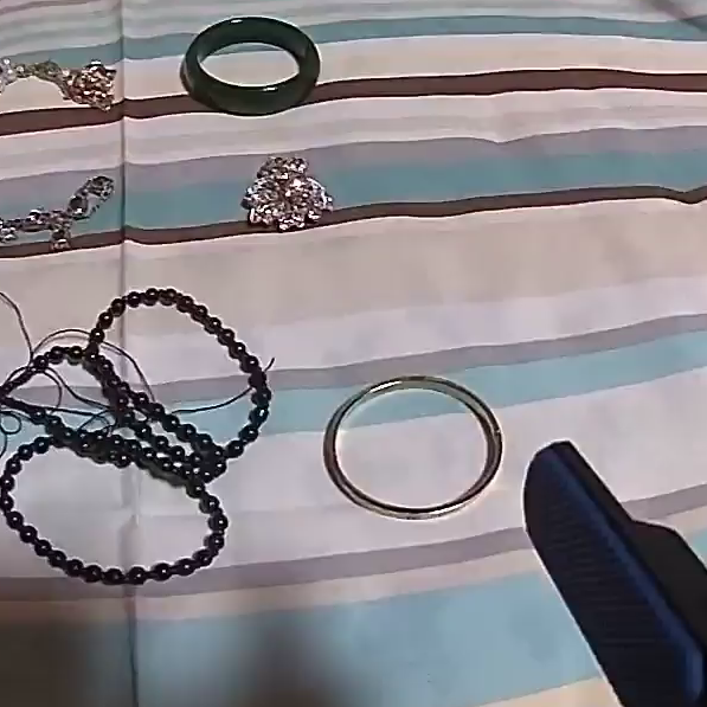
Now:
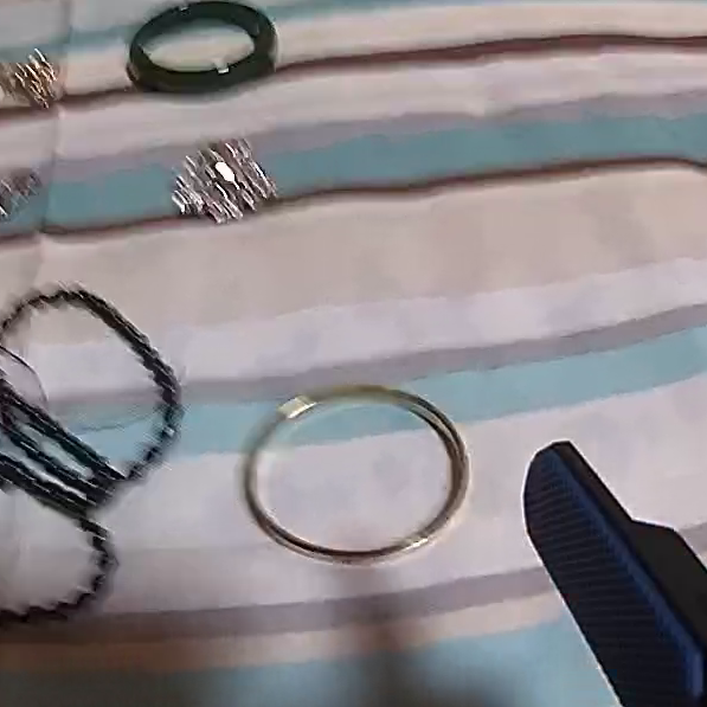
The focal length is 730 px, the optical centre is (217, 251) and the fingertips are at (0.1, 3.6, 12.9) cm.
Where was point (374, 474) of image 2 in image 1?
[428, 449]
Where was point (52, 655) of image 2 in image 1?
[187, 603]
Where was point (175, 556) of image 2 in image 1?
[275, 516]
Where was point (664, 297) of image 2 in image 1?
[654, 308]
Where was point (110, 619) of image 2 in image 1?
[227, 571]
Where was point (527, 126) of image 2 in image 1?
[540, 156]
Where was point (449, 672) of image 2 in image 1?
[498, 603]
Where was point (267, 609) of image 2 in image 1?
[353, 557]
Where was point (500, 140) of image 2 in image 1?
[519, 169]
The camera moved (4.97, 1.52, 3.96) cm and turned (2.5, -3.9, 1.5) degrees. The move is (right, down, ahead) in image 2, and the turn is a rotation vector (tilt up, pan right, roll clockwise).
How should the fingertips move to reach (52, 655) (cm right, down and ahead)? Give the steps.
In image 1: (187, 603)
Lens distortion: too large to triangulate
Depth: about 17.1 cm
Right of the camera: about -4.4 cm
Down from the camera: about 10.9 cm
Offset = (right, down, depth) - fingertips = (-4.4, 10.9, 17.1) - (0.1, 3.6, 12.9) = (-4.5, 7.3, 4.2) cm
Is that point where the fingertips would close? no
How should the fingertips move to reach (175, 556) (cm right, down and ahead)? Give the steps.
In image 1: (275, 516)
Lens distortion: significant, but it mostly cancels in the depth
Corrected for the turn = (275, 516) rotated by (-2.5, 3.9, -1.5) degrees = (334, 553)
Disparity in x = 334 - 175 = 159 px
Pixels from centre = 334 - 217 = 117 px
Depth = (focal length * move right - pixels from centre * move ahead) / disparity = (730 * 4.97 - 117 * 3.96) / 159 = (3628.1 - 463.32) / 159 = 3164.78 / 159 = 19.9 cm
Right of the camera: about -1.2 cm
Down from the camera: about 8.9 cm
Offset = (right, down, depth) - fingertips = (-1.2, 8.9, 19.9) - (0.1, 3.6, 12.9) = (-1.3, 5.3, 7.0) cm
Is that point where the fingertips would close? no
